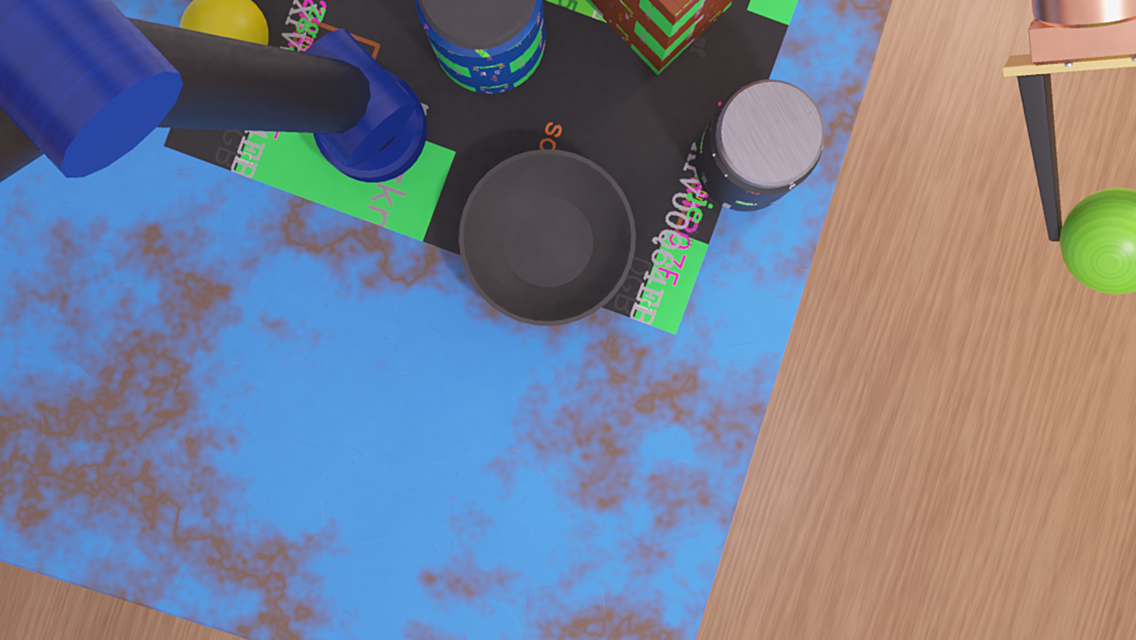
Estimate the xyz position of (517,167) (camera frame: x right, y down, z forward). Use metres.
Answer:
(-0.033, -0.100, 0.912)

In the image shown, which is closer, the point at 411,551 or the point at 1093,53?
the point at 1093,53

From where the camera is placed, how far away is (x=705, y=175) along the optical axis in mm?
896

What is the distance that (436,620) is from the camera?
3.062ft

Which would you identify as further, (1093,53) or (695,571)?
(695,571)

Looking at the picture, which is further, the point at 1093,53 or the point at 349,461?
the point at 349,461

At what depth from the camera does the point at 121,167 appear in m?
0.941

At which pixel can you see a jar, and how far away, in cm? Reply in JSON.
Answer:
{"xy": [759, 144], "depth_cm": 81.5}

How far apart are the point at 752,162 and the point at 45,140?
0.438 m

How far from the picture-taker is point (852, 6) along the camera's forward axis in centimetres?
94.4

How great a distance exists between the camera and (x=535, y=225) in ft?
3.070

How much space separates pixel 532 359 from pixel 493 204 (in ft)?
0.351

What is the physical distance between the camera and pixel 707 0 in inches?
32.58

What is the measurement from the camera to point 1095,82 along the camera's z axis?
5.558 feet

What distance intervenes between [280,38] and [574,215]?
0.233 m

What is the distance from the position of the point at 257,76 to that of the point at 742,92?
305mm

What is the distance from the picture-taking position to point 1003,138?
169.2 cm

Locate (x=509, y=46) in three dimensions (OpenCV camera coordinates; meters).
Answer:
(-0.035, -0.161, 0.823)
